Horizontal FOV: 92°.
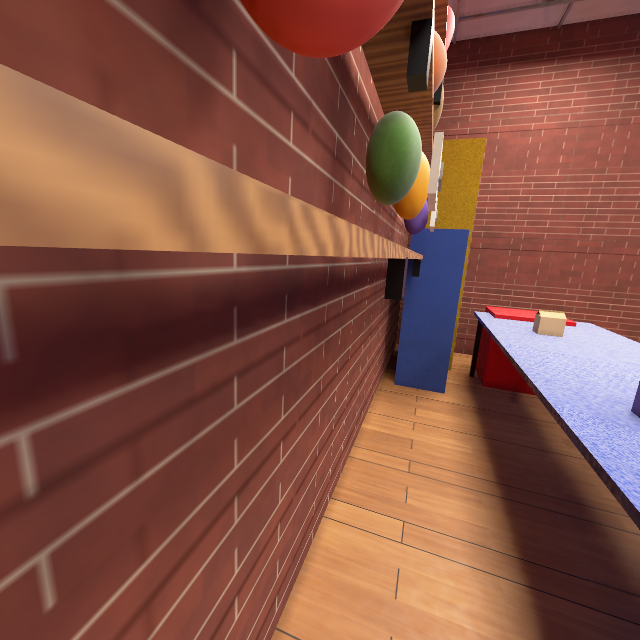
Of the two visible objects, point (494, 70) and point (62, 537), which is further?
point (494, 70)

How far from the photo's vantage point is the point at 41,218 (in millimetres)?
70

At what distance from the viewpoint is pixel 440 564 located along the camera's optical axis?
136.6 cm

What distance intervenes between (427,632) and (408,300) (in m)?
2.410

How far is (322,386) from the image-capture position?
1284 millimetres

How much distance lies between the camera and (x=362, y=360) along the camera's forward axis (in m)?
2.120

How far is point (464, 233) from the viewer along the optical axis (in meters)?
2.794

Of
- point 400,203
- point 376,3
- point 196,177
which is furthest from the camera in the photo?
point 400,203

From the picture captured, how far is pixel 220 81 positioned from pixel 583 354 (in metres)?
2.520

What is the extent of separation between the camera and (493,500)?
1.751 metres

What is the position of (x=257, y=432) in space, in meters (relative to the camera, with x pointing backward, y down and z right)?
(-0.785, 0.287, -0.159)

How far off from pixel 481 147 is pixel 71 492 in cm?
407.1

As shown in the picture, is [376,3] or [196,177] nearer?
[196,177]

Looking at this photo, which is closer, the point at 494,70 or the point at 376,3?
the point at 376,3

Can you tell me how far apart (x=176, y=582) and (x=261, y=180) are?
0.794 meters

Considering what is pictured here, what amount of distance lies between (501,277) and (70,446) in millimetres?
4736

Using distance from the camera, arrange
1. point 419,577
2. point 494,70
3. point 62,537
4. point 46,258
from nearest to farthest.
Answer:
1. point 46,258
2. point 62,537
3. point 419,577
4. point 494,70

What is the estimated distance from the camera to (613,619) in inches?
46.81

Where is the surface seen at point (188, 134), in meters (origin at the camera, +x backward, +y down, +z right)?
(-0.460, -0.277, -0.196)

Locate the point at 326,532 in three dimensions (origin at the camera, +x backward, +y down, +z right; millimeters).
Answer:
(-1491, 1028, 31)

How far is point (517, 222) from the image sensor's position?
398.1cm

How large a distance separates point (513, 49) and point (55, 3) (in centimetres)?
516.3

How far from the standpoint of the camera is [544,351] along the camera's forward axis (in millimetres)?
2055
